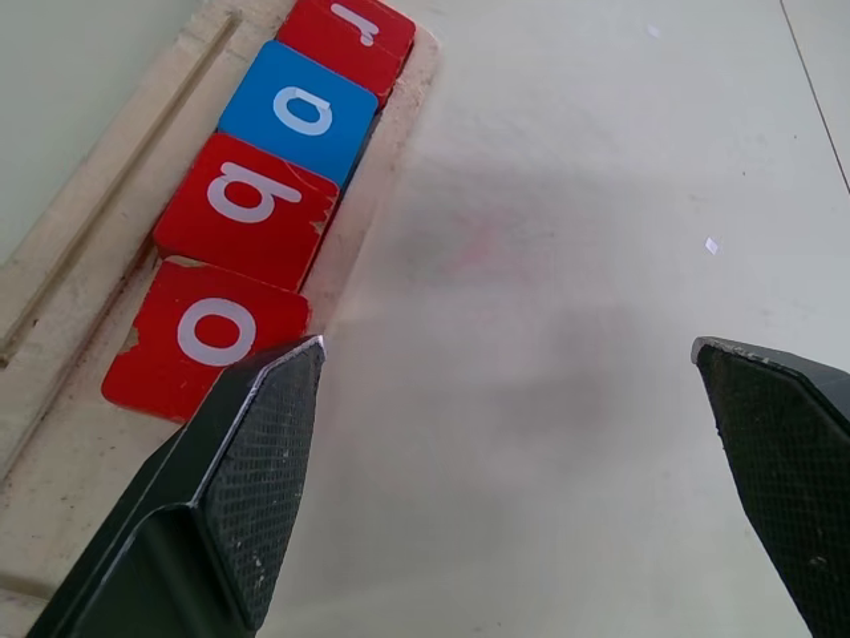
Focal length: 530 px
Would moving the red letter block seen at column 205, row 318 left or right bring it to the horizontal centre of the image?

right

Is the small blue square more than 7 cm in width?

No.

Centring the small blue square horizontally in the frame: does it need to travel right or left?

right

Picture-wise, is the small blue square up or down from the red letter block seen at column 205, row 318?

up

